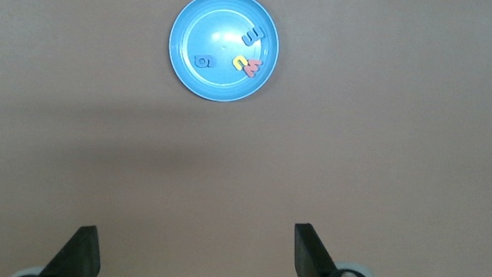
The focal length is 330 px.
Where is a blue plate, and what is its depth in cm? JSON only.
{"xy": [224, 38], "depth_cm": 61.6}
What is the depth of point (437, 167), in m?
0.656
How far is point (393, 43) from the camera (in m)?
0.623
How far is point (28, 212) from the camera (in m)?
0.667
